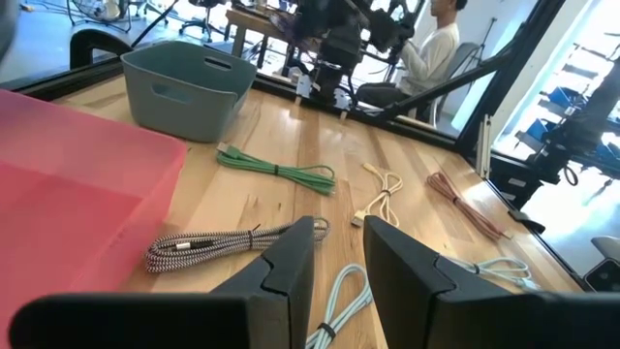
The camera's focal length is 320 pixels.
1. Looking at this frame, how far are the fingertips from the pink tray at (91,168) in meters?
~0.256 metres
